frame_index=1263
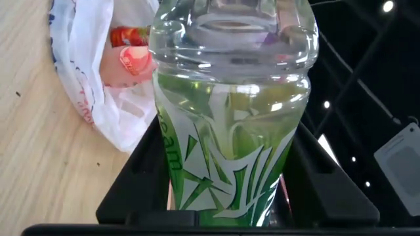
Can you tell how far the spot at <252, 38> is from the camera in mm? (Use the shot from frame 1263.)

around 71 mm

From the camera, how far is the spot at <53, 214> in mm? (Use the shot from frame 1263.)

around 202 mm

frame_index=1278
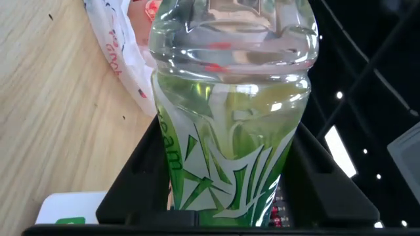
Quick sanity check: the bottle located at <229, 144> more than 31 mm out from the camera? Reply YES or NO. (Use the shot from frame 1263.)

YES

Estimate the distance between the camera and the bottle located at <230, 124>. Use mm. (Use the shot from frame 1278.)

around 75 mm

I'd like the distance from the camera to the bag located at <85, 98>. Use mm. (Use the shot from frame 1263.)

around 240 mm

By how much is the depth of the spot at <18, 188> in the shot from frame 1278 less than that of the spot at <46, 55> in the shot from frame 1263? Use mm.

99 mm

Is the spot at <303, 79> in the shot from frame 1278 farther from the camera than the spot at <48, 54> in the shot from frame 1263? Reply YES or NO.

NO

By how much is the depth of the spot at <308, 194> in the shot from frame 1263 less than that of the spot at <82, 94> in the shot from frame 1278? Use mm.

124 mm

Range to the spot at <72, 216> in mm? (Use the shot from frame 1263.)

around 227 mm

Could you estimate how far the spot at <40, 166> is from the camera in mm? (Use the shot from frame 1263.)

around 197 mm

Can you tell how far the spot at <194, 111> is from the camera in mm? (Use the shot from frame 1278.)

around 75 mm

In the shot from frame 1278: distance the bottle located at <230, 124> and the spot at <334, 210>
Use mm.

around 42 mm

